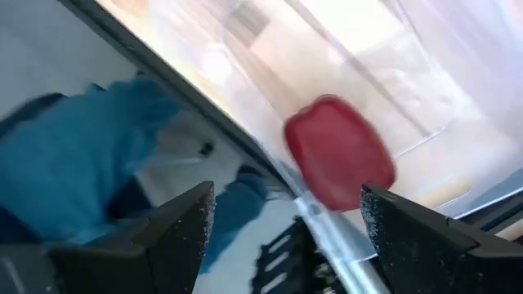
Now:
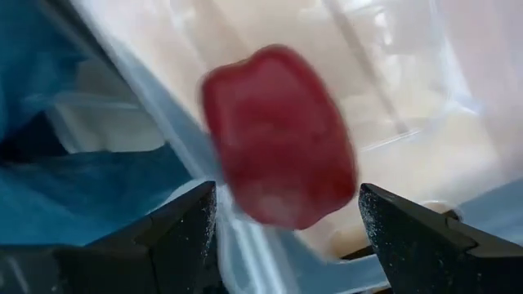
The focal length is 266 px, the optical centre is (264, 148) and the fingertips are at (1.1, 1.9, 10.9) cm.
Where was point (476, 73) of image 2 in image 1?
[469, 86]
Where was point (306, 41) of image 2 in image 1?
[340, 86]
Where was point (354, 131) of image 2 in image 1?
[389, 142]
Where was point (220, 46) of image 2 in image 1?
[287, 103]
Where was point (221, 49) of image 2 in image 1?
[288, 105]
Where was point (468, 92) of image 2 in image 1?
[469, 100]
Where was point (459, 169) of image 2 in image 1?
[481, 159]
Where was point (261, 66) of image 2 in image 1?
[318, 110]
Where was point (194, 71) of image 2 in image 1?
[275, 123]
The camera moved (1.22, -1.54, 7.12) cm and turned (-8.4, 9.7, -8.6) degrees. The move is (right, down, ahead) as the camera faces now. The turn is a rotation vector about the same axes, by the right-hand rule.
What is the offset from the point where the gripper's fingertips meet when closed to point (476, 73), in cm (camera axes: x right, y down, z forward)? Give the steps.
Match in image 1: (469, 86)
Lens distortion: small
Without the rotation = (469, 86) rotated by (8.4, -9.7, 8.6) degrees = (419, 79)
Parallax in x = 419 - 476 = -57 px
Pixels from centre = 419 - 264 = 155 px
Depth = (focal length * move right - pixels from centre * move ahead) / parallax = (266 * 1.22 - 155 * 7.12) / (-57) = (324.52 - 1103.6) / (-57) = -779.08 / (-57) = 13.7 cm
Right of the camera = (x - centre x) * depth / focal length = (476 - 264) * 13.7 / 266 = 10.9 cm
Down from the camera = (y - centre y) * depth / focal length = (73 - 148) * 13.7 / 266 = -3.9 cm
From the fingertips = (right, down, depth) - fingertips = (10.9, -3.9, 13.7) - (1.1, 1.9, 10.9) = (9.8, -5.8, 2.8) cm
Between the fingers? no
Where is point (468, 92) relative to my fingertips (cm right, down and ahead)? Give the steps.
Match in image 1: (469, 100)
Lens distortion: small
Without the rotation = (469, 100) rotated by (8.4, -9.7, 8.6) degrees = (416, 92)
Parallax in x = 416 - 468 = -52 px
Pixels from centre = 416 - 264 = 152 px
Depth = (focal length * move right - pixels from centre * move ahead) / parallax = (266 * 1.22 - 152 * 7.12) / (-52) = (324.52 - 1082.24) / (-52) = -757.72 / (-52) = 14.6 cm
Right of the camera ≈ 11.4 cm
Down from the camera ≈ -3.1 cm
From the fingertips = (right, down, depth) - fingertips = (11.4, -3.1, 14.6) - (1.1, 1.9, 10.9) = (10.3, -5.0, 3.7) cm
Between the fingers? no
